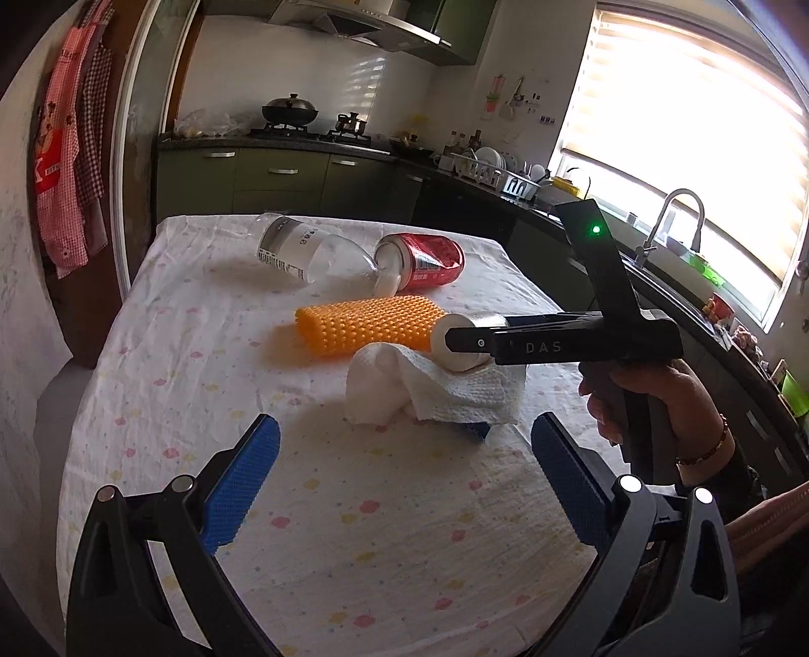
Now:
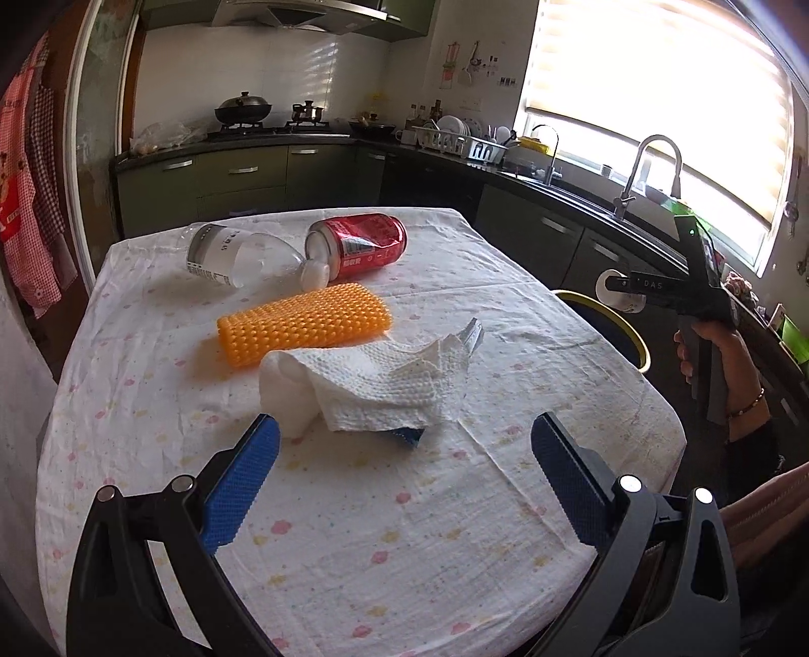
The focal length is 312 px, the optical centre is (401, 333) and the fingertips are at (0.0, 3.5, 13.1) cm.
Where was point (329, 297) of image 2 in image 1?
[403, 305]
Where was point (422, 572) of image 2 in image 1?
[492, 549]
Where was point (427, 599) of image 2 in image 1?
[496, 573]
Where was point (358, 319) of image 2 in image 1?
[431, 328]
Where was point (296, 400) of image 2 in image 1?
[382, 391]
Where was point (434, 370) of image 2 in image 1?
[503, 378]
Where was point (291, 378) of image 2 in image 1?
[382, 370]
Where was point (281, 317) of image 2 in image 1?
[366, 315]
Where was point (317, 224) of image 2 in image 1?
[390, 236]
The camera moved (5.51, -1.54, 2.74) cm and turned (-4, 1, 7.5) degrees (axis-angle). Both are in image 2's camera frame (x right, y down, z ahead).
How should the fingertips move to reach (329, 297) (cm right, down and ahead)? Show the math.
Match in image 1: (403, 305)
Lens distortion: small
With the camera's turn undone = (403, 305) rotated by (4, -1, -7.5) degrees = (392, 283)
Disparity in x = 392 - 329 = 63 px
Pixels from centre = 392 - 401 = -9 px
Depth = (focal length * move right - pixels from centre * move ahead) / disparity = (312 * 5.51 - (-9) * 2.74) / 63 = (1719.12 - (-24.66)) / 63 = 1743.78 / 63 = 27.7 cm
Right of the camera ≈ -6.5 cm
Down from the camera ≈ -3.3 cm
Offset = (right, down, depth) - fingertips = (-6.5, -3.3, 27.7) - (0.0, 3.5, 13.1) = (-6.5, -6.8, 14.6) cm
Would the fingertips close on that exact spot? no
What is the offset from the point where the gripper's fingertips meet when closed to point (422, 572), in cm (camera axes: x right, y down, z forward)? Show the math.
Match in image 1: (492, 549)
Lens distortion: too large to triangulate
Estimated depth ≈ 12.6 cm
Right of the camera ≈ 1.1 cm
Down from the camera ≈ 12.3 cm
Offset = (right, down, depth) - fingertips = (1.1, 12.3, 12.6) - (0.0, 3.5, 13.1) = (1.1, 8.8, -0.5) cm
Would the fingertips close on that exact spot? no
